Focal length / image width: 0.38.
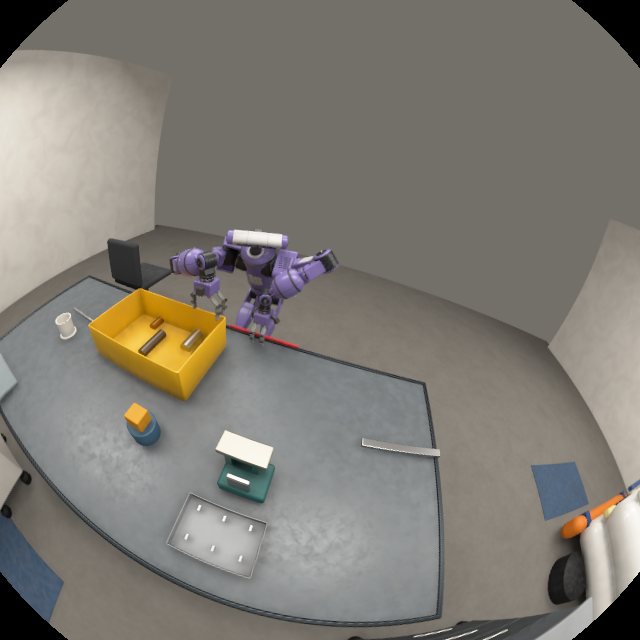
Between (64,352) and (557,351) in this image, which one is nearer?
(64,352)

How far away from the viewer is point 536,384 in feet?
9.60

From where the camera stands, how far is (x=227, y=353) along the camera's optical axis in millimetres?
1152

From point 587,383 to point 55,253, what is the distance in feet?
34.15

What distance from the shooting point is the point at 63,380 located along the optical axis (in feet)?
2.20

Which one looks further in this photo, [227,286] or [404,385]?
[227,286]

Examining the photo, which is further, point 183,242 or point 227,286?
point 183,242

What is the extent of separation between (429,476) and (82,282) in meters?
2.55

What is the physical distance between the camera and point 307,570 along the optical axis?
17.93 inches

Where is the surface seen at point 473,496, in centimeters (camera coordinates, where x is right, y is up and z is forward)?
(127.8, -146.9, 138.3)

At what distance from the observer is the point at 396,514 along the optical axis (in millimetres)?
655

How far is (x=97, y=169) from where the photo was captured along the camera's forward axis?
96.42 inches

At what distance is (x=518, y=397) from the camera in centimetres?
256.7

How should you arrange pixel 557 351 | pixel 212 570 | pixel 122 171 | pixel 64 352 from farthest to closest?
pixel 557 351 > pixel 122 171 > pixel 64 352 > pixel 212 570

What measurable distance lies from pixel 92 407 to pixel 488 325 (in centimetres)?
583.9

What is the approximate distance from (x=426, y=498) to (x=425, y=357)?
7.829 feet

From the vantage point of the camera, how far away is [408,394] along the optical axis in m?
1.19

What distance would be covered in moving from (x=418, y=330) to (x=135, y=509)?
11.952 ft

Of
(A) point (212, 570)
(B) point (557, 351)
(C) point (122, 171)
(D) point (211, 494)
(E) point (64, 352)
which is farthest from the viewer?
(B) point (557, 351)

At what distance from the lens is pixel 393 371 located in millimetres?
2555

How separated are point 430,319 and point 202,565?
415.5 centimetres

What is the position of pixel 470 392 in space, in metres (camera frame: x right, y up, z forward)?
(1.821, -0.877, 2.496)

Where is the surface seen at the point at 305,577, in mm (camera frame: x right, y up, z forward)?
(-43, -757, 434)
